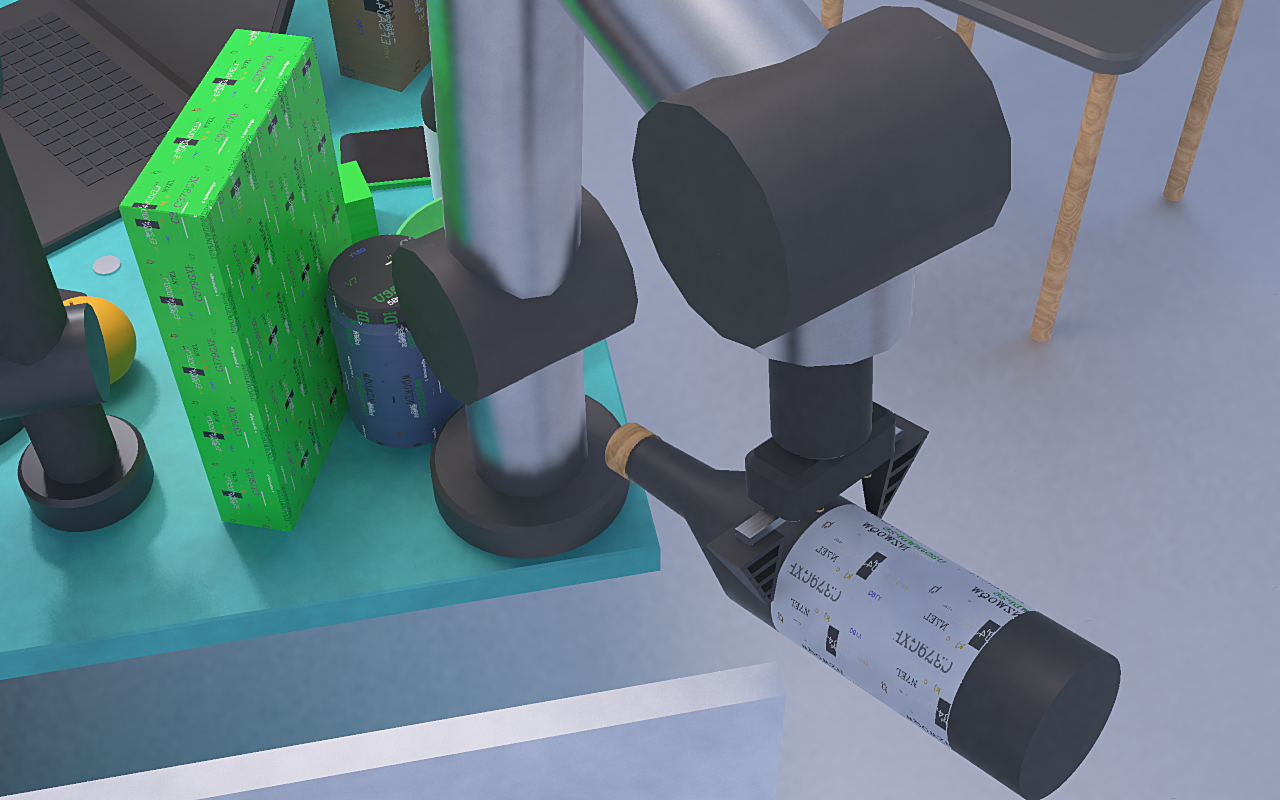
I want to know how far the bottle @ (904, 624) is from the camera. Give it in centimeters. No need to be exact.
73 centimeters.
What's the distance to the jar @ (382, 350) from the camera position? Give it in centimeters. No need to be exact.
108 centimeters.
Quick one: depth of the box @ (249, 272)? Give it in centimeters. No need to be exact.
97 centimeters.
